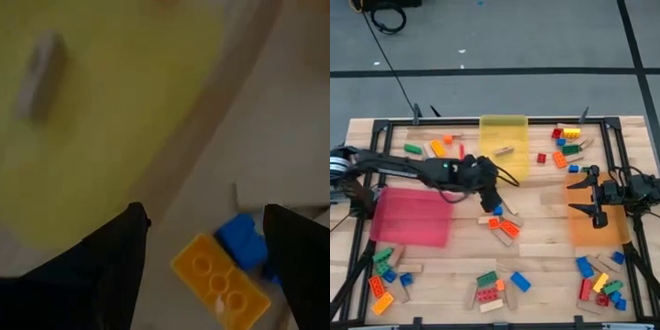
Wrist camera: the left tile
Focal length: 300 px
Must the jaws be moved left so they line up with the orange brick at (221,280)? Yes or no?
no

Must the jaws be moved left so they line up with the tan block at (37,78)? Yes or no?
yes

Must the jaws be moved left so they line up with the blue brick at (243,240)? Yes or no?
no

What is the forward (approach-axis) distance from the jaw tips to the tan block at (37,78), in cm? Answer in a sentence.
The fingertips would come level with the tan block at (37,78) after a forward move of 14.4 cm.

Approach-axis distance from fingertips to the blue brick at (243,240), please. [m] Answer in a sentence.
The remaining forward travel before the fingers are even with the blue brick at (243,240) is 0.070 m.

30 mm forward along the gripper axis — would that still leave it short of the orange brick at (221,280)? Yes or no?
yes

